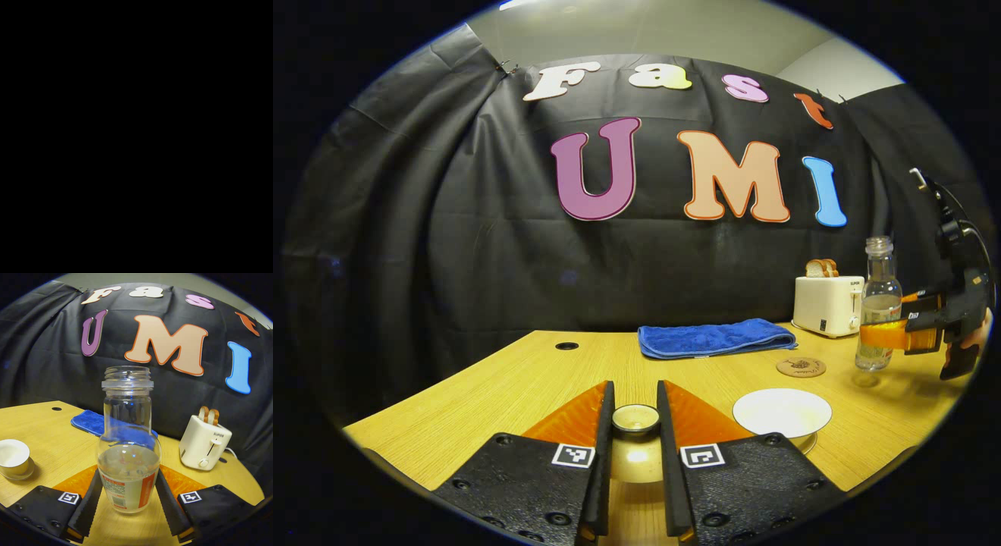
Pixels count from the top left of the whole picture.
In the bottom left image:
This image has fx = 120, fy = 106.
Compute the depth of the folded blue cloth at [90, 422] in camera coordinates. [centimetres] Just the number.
46.5
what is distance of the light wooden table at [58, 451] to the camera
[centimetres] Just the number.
26.0
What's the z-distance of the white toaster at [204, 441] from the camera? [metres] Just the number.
0.292
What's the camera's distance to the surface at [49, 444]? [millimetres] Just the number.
269
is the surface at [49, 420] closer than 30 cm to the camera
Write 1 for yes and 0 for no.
0
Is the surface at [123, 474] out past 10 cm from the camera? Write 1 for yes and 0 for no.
0
